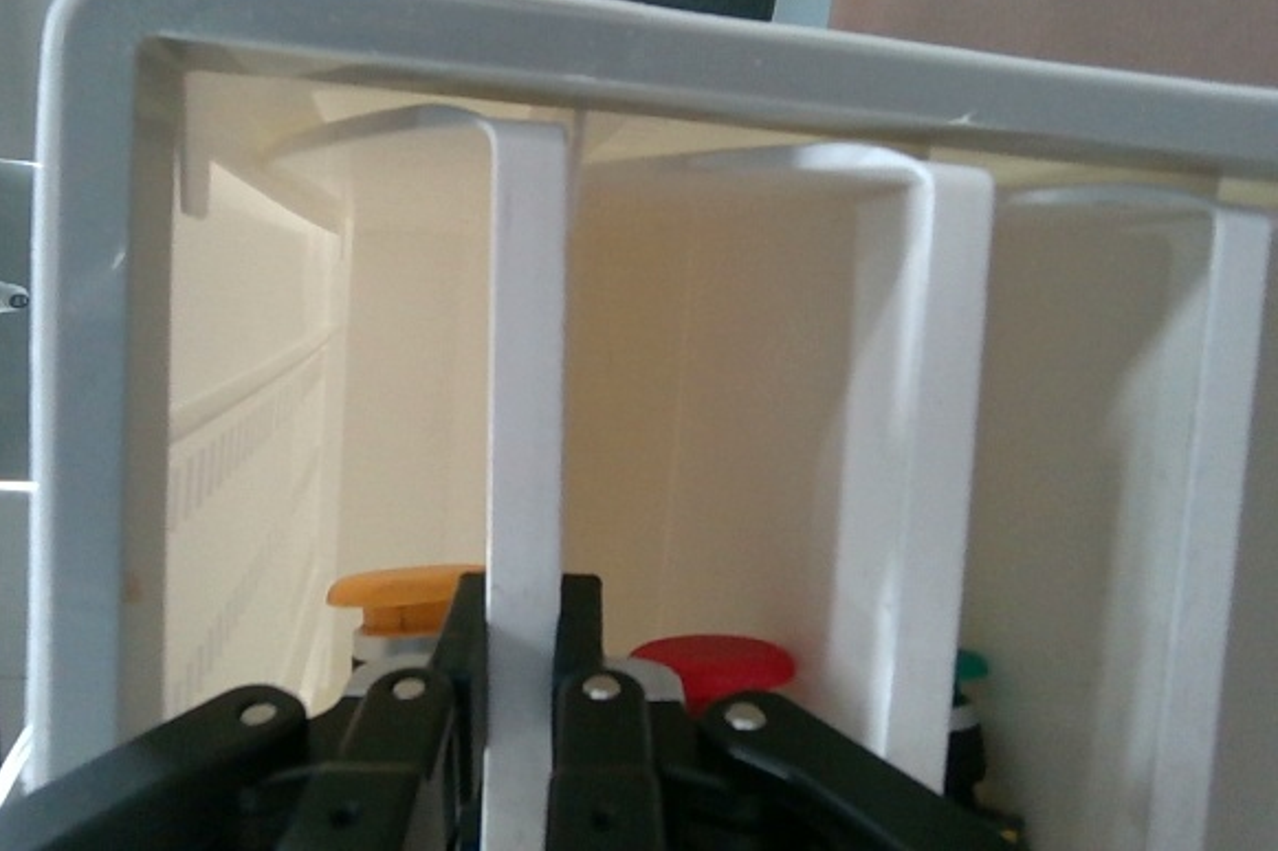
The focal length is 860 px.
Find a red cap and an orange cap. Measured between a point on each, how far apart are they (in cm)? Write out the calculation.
Red cap: pixel (718, 665), depth ≈ 18.6 cm
Orange cap: pixel (401, 599), depth ≈ 17.9 cm
Offset across the image ≈ 7.0 cm
Depth offset = 18.6 − 17.9 = 0.7 cm
Straight-line distance = √(offset across the image² + depth offset²) = √(7.0² + 0.7²) = 7.0 cm
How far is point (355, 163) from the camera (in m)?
0.185
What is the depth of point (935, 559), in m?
0.145
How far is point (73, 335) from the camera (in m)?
0.118
